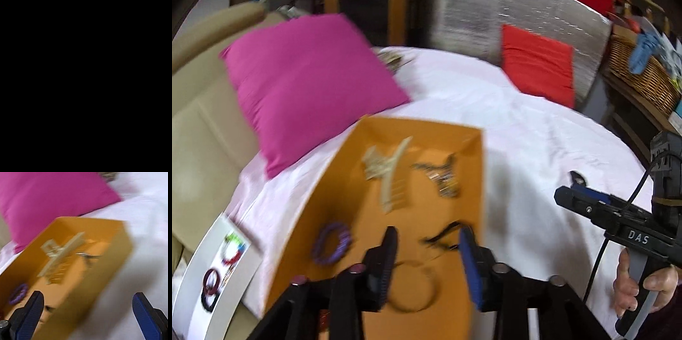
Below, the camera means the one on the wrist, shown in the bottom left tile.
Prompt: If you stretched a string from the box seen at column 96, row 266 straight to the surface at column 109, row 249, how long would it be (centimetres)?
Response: 3cm

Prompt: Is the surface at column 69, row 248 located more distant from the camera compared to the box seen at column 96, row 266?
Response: yes

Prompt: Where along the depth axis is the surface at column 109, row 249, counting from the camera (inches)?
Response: 8in

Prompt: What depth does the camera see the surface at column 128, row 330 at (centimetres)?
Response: 17cm

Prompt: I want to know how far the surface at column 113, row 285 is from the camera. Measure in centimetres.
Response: 22cm

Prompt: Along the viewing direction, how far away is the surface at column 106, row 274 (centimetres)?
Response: 21cm

